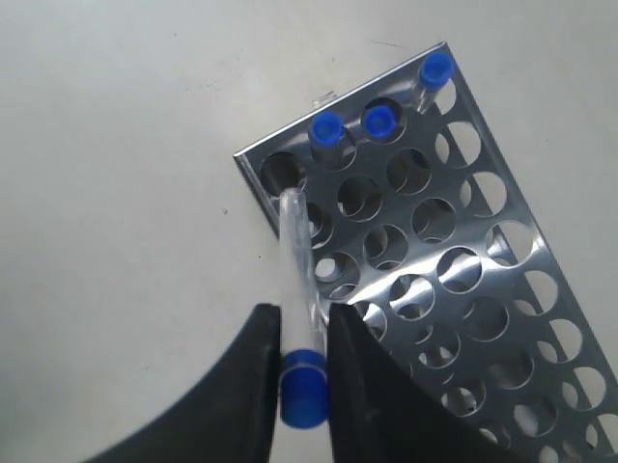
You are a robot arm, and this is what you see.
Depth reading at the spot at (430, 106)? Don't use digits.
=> Twenty-two centimetres.
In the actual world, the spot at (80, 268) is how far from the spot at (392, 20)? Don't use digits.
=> Twenty-four centimetres.
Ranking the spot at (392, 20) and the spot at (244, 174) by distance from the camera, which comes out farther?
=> The spot at (392, 20).
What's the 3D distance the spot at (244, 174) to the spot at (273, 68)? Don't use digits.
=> Eleven centimetres.
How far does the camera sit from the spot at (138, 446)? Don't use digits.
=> Six centimetres.
